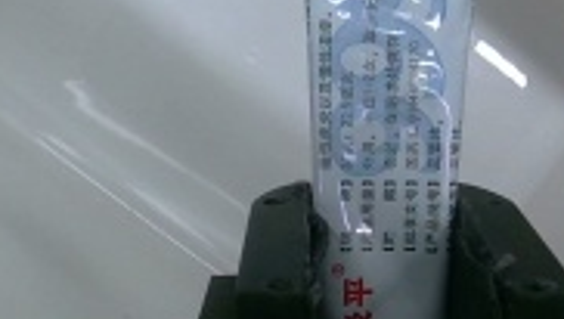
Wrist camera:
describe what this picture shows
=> Two dark gripper fingers are holding a white and pale blue packaged item with printed text in front of a shiny pale surface.
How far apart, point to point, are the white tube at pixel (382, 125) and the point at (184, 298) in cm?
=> Looks like 18.4cm.
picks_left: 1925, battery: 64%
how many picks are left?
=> There are 1925 picks left.
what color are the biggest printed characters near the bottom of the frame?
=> The biggest characters near the bottom are red.
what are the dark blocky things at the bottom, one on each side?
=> gripper fingers
